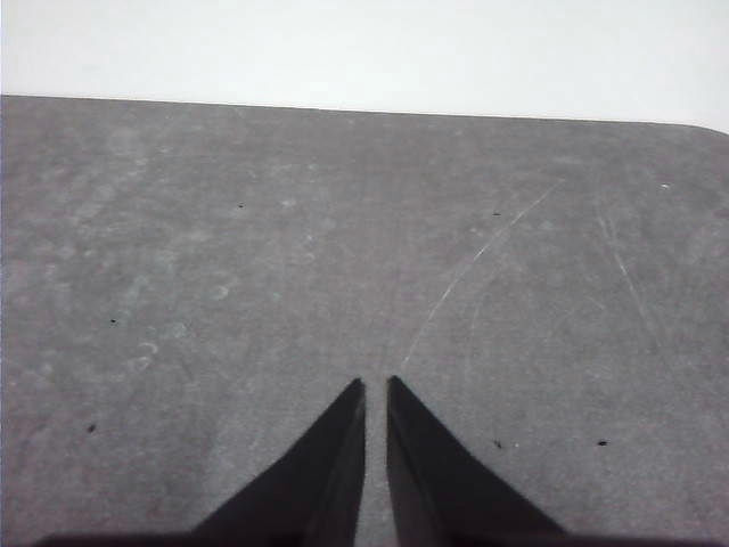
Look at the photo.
does pixel x=284, y=292 sit further than 610 millimetres away from the lens
Answer: No.
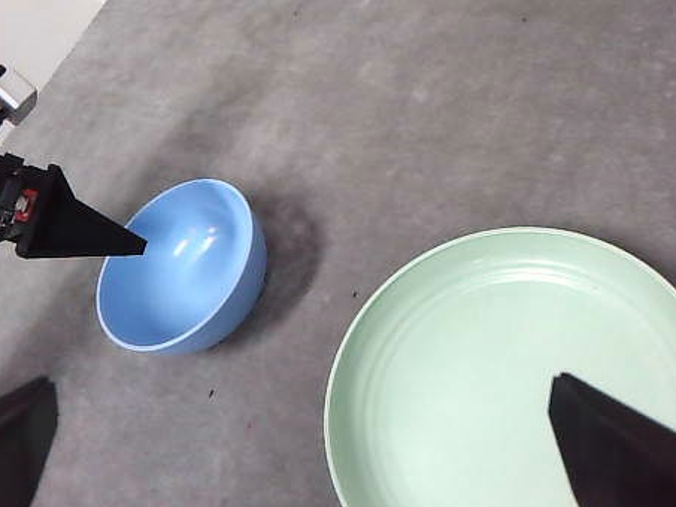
does pixel x=233, y=228 sit further than 300 millimetres away from the lens
Answer: Yes.
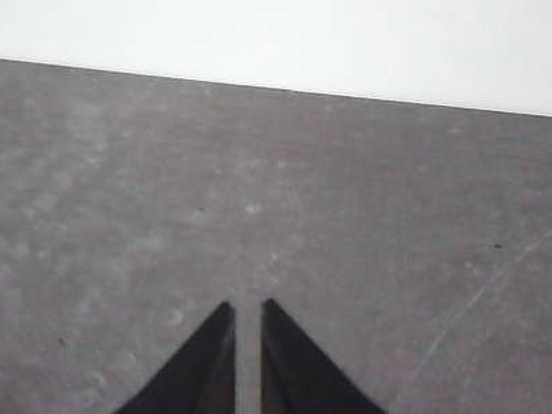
does pixel x=271, y=103 sit further than 1000 millimetres away from the lens
Answer: No.
